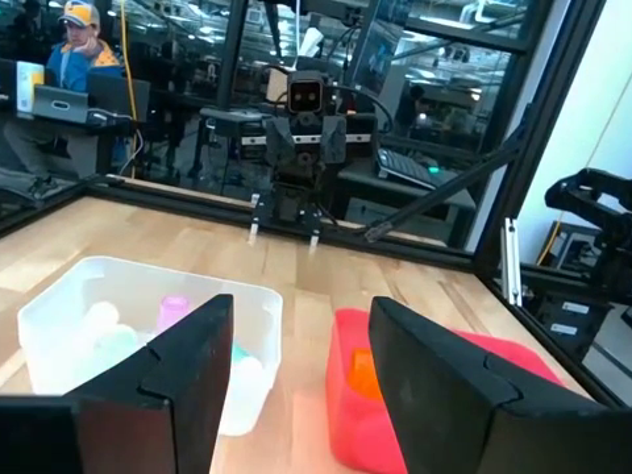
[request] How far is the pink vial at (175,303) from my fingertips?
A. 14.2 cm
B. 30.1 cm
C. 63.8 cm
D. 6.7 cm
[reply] B
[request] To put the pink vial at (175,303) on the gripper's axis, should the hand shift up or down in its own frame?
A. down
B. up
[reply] A
